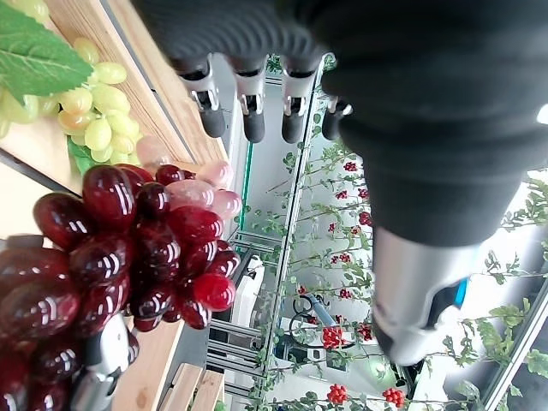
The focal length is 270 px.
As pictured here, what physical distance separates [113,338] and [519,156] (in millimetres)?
162

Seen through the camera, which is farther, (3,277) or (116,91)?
(116,91)

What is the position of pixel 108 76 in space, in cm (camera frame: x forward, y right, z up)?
(24.0, -15.4, 12.9)

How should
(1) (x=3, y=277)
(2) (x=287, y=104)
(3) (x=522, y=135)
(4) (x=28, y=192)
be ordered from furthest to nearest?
(4) (x=28, y=192)
(2) (x=287, y=104)
(1) (x=3, y=277)
(3) (x=522, y=135)

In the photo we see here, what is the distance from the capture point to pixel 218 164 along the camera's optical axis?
0.583 ft

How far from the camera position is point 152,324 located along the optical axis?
14.5 centimetres

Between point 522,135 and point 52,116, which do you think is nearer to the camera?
point 522,135

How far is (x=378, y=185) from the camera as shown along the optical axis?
2.62 inches

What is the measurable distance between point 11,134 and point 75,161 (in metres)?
0.061

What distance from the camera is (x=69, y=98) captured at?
0.215 metres

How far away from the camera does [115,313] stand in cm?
12.3

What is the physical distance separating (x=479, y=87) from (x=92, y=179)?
14.3 cm

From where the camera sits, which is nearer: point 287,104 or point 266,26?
point 266,26

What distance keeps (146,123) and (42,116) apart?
0.106 m

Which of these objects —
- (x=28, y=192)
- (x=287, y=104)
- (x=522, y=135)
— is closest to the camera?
(x=522, y=135)

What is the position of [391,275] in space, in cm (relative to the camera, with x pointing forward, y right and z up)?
(7.6, 3.2, -1.6)

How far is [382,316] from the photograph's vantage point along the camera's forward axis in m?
0.085

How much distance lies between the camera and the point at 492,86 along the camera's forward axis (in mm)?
46

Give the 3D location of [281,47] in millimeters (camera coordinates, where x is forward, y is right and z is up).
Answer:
(75, 0, 48)

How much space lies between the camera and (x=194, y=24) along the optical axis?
0.068 m

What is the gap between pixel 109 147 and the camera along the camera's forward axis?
0.270m

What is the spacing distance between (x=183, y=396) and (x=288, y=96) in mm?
796

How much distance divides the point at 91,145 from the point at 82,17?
10.1cm
